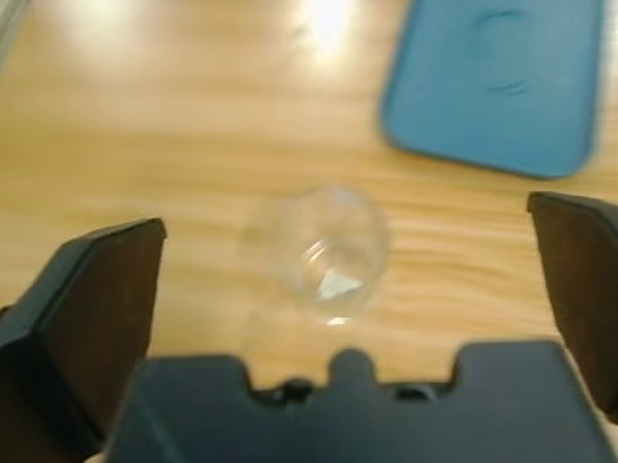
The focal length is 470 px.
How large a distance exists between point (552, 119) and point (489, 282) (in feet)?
0.49

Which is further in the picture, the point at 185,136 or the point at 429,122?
the point at 185,136

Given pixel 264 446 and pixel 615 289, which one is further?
pixel 615 289

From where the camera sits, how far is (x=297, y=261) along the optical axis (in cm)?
35.8

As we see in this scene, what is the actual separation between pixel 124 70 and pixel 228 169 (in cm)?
15.4

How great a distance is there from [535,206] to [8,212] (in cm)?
43.0

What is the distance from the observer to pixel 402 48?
41.4 centimetres

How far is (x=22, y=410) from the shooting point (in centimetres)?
7.6

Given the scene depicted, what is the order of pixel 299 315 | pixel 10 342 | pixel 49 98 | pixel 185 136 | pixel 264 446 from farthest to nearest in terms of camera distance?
pixel 49 98, pixel 185 136, pixel 299 315, pixel 10 342, pixel 264 446

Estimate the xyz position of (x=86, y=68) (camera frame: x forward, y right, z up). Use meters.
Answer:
(0.464, -0.207, 0.152)

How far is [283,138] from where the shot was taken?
15.84 inches

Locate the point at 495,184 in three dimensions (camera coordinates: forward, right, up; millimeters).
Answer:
(358, 146, 37)

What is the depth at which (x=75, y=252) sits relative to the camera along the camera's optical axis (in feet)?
0.30

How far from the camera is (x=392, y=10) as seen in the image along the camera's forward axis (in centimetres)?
43.8

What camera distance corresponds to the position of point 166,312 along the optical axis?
35.9 cm

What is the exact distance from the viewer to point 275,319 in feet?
1.13

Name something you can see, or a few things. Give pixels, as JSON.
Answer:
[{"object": "glass", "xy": [323, 253]}]

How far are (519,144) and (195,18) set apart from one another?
0.32 metres
